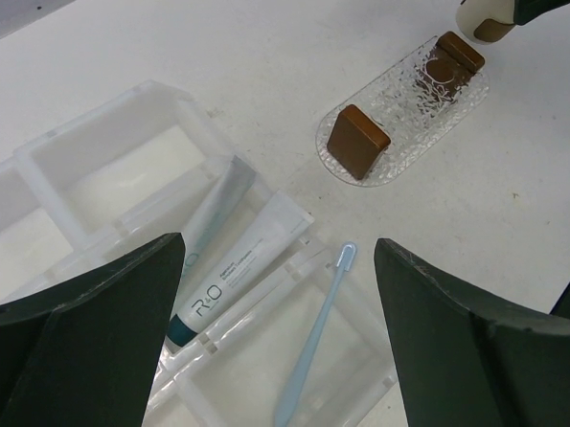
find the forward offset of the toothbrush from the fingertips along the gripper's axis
4.1 centimetres
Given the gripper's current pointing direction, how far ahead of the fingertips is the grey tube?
13.9 centimetres
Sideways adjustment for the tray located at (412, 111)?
right by 16.0 centimetres
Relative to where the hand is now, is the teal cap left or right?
left
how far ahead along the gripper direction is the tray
32.5 centimetres
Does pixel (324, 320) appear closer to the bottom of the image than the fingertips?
yes
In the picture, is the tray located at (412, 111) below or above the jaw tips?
above
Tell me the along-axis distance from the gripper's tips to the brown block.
21.4 centimetres
